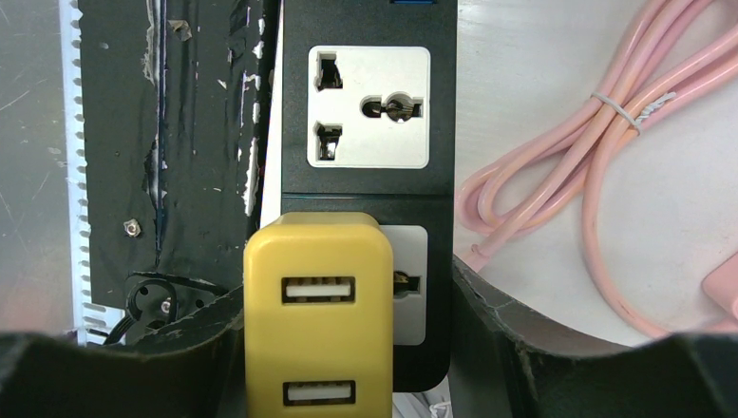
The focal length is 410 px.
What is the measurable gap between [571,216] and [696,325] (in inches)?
3.58

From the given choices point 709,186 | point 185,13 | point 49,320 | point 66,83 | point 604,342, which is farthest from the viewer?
point 49,320

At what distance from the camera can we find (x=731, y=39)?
0.540ft

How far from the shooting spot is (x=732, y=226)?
0.203 metres

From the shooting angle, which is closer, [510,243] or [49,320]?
[510,243]

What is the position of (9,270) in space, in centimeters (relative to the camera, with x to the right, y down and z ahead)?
(-25.5, 4.4, 29.1)

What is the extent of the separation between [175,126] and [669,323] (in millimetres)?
301

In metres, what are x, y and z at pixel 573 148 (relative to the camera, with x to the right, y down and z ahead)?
(0.095, -0.028, 0.191)

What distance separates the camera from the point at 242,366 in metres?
0.078

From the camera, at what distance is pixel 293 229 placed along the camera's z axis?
7.0cm

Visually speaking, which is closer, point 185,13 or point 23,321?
point 185,13

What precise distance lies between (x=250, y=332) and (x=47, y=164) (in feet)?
0.899

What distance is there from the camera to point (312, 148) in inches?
4.45

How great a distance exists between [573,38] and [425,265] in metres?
0.154

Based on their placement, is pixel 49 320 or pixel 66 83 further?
pixel 49 320

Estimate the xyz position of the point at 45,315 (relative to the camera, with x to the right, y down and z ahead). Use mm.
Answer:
(-234, 77, 295)

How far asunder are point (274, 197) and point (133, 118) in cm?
9.7

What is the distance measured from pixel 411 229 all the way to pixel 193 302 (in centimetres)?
20.4

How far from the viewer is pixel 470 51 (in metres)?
0.208

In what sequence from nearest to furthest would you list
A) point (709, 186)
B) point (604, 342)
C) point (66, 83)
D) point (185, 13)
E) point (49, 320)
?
point (604, 342)
point (709, 186)
point (185, 13)
point (66, 83)
point (49, 320)

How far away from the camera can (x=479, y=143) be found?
0.216 m

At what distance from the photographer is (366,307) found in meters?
0.070

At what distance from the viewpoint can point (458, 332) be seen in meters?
0.102
